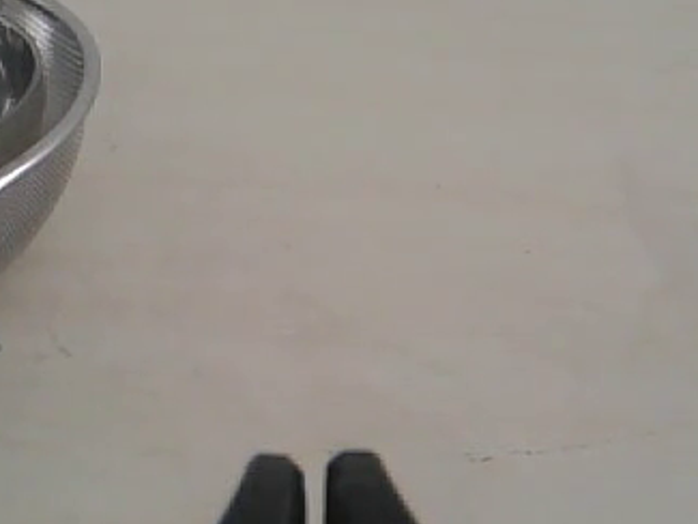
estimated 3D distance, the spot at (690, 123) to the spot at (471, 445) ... 25.2 centimetres.
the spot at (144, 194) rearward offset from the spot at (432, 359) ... 7.6 centimetres.
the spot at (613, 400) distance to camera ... 36.1 centimetres.
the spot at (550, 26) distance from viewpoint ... 60.5 centimetres.
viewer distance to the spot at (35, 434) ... 33.6 centimetres.
